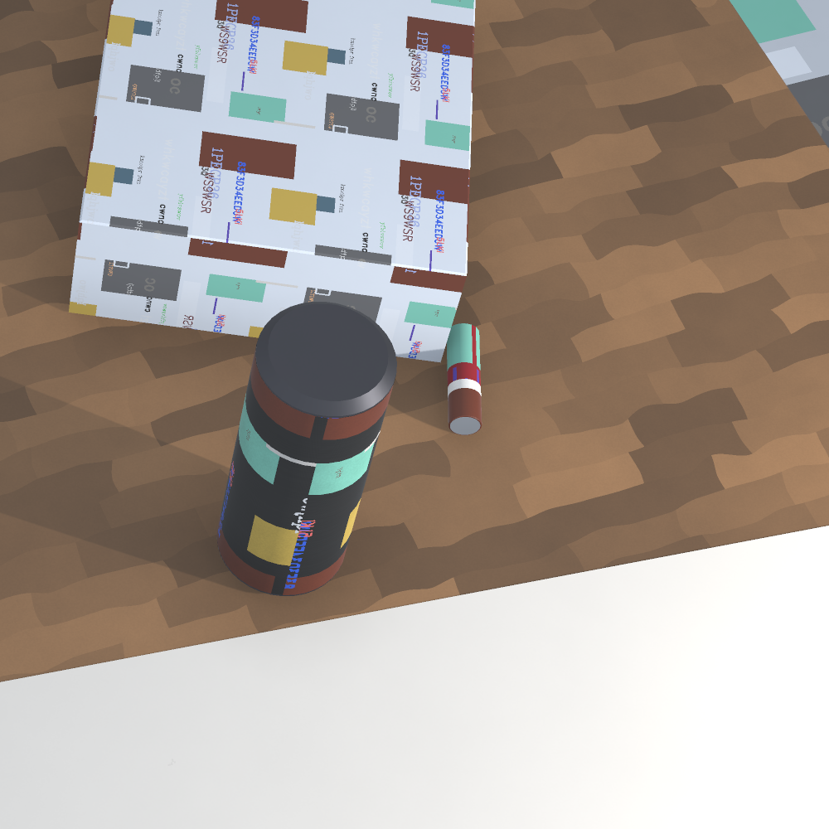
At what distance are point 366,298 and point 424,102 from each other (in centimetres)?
9.8

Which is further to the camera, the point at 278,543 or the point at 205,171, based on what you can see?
the point at 205,171

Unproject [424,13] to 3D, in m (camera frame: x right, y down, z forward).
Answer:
(0.004, -0.179, 1.216)

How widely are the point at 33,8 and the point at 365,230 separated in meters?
0.229

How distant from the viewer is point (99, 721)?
1052 mm

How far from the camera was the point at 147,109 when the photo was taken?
1.155m

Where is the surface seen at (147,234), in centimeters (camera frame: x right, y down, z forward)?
(-11.0, -7.4, 111.9)

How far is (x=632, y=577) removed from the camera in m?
1.134

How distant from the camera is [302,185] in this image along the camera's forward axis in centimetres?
114.5

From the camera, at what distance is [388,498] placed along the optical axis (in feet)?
3.729

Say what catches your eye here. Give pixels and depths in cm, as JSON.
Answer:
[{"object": "can", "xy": [304, 446], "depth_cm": 101.0}]

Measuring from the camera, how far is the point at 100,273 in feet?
3.743

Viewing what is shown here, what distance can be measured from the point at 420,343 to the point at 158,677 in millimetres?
198

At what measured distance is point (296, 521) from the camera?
105.1 centimetres

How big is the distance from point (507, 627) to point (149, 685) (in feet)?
0.492

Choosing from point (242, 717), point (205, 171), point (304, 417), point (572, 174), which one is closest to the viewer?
point (304, 417)

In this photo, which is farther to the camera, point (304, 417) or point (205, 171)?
point (205, 171)

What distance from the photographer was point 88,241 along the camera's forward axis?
1.124 meters
